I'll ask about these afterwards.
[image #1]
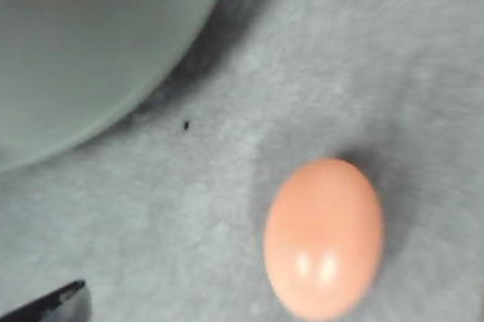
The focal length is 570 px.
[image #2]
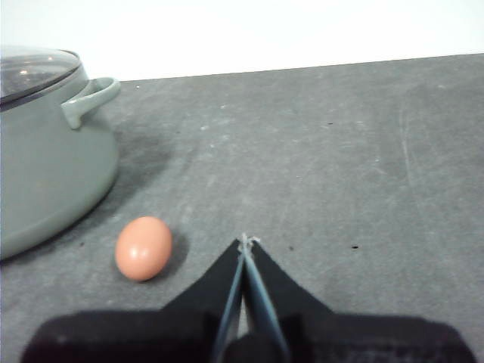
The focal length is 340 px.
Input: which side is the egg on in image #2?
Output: left
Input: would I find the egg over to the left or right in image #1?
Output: right
